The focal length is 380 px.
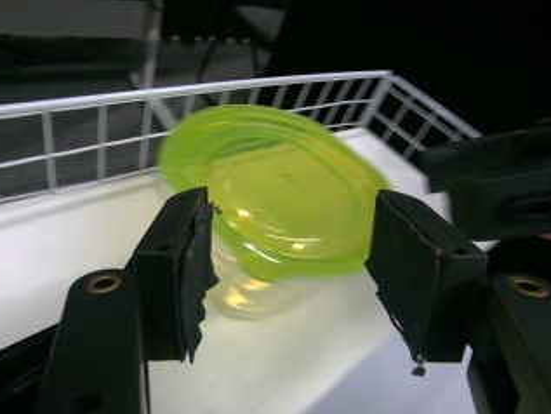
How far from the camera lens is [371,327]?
20.3 centimetres

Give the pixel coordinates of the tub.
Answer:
(280, 195)

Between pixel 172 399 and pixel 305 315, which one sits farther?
pixel 305 315

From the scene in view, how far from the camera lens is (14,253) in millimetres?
163

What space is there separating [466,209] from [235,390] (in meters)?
0.12

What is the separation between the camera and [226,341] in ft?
0.56

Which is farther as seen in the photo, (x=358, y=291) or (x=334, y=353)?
(x=358, y=291)

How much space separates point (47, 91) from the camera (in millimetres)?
1457

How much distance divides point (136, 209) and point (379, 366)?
0.34 meters

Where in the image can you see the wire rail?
[98, 129]

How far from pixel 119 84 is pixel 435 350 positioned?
6.031 feet

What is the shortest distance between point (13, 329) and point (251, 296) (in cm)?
10.3

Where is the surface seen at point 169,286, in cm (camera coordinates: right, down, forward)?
(-2.1, 1.5, 7.2)

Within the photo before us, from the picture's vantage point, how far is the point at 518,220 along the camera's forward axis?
0.459 ft

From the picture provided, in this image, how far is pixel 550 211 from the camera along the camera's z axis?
0.14 meters

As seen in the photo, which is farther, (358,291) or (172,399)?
(358,291)

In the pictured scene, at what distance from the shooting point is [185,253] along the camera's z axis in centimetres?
7.9

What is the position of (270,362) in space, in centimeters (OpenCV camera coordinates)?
(-0.3, 7.0, 16.9)

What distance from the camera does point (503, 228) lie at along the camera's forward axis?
143 mm
